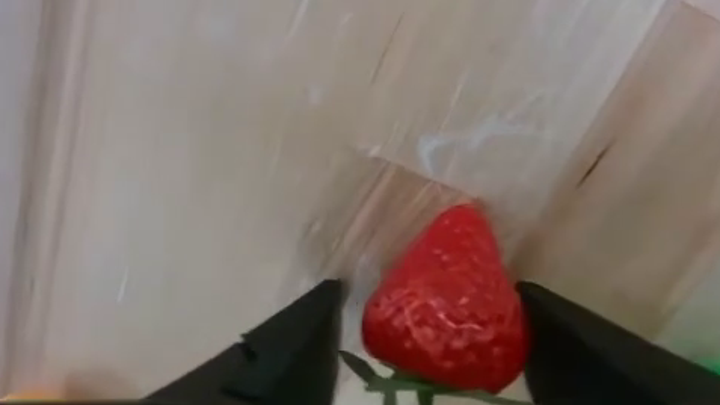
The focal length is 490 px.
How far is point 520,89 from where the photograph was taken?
0.098 metres

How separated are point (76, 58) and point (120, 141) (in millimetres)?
17

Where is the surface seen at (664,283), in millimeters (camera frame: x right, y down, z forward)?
(75, 20, 115)

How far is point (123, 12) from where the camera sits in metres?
0.095

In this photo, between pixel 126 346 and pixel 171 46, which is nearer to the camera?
pixel 171 46

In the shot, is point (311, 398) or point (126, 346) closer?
point (311, 398)

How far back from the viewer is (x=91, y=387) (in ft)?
0.429

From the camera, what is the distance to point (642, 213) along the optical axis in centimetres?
10.8

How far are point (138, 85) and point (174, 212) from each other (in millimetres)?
28

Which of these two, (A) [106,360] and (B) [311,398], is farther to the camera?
(A) [106,360]

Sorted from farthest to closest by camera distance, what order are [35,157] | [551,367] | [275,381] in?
[35,157], [551,367], [275,381]

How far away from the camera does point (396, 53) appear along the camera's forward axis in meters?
0.096

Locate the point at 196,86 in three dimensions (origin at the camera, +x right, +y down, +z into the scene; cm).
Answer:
(-3.2, -2.3, 10.0)

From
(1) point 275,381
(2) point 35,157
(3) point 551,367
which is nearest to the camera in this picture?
(1) point 275,381

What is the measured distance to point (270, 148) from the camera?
0.104 metres

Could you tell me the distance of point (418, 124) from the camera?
10.1 cm

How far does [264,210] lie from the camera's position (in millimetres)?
110

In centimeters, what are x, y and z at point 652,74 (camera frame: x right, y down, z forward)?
(5.9, -2.6, 9.6)

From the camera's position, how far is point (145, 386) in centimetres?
13.0

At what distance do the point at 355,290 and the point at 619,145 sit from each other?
0.222 feet

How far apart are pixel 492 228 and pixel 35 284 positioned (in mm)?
109

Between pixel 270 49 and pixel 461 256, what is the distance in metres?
0.054
